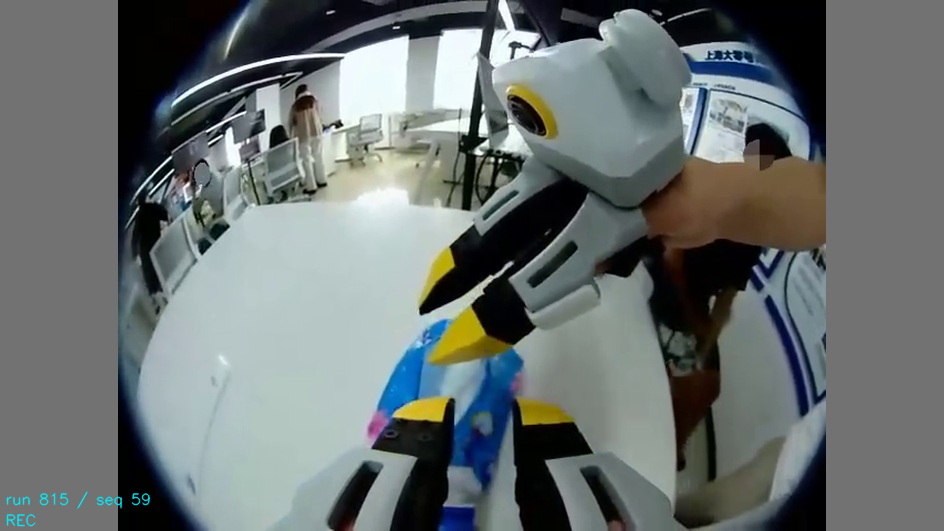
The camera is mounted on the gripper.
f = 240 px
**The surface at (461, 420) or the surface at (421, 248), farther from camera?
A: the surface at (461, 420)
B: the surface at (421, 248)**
B: the surface at (421, 248)

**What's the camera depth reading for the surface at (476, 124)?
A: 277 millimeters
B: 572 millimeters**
B: 572 millimeters

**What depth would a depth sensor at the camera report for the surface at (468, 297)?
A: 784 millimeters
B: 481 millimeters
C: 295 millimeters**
C: 295 millimeters

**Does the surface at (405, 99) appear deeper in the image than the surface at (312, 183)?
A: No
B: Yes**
B: Yes

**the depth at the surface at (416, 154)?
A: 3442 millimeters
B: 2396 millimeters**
A: 3442 millimeters

